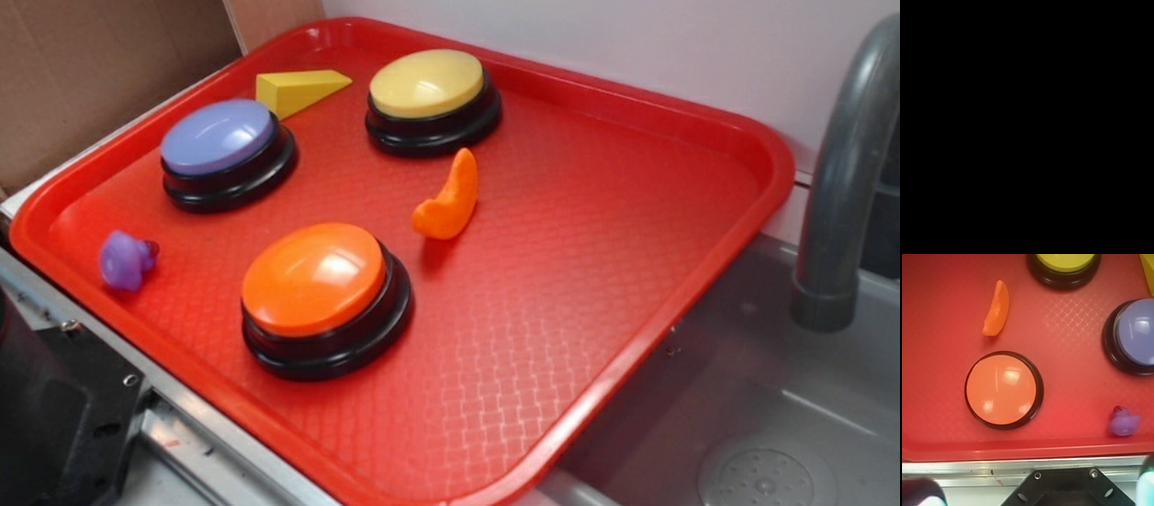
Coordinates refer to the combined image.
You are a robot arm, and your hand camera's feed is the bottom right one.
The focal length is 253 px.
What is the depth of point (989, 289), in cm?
29.5
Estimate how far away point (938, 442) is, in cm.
28.8
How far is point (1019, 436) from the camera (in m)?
0.29
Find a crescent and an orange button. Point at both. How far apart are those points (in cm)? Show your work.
Crescent: at (997, 309), depth: about 27.5 cm
Orange button: at (1004, 388), depth: about 26.2 cm
Difference in the image plane: about 8.9 cm
Depth difference = 27.5 - 26.2 = 1.3 cm
Distance = sqrt(difference in the image plane^2 + depth difference^2) = sqrt(8.9^2 + 1.3^2) = 9.0 cm
